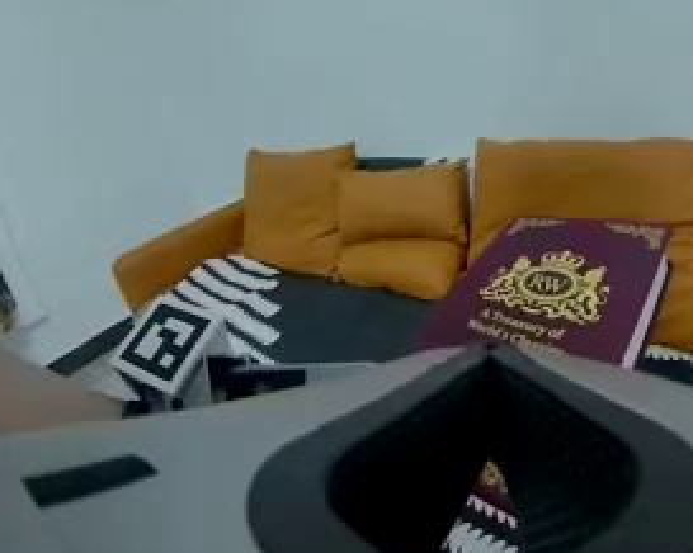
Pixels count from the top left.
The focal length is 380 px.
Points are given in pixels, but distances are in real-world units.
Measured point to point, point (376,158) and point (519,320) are 946 mm apart.
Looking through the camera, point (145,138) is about 1816 mm away.
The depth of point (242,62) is 1380 mm.
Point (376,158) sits 1125 mm from the camera.
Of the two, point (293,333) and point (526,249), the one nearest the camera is point (526,249).
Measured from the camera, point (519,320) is 261 mm away.
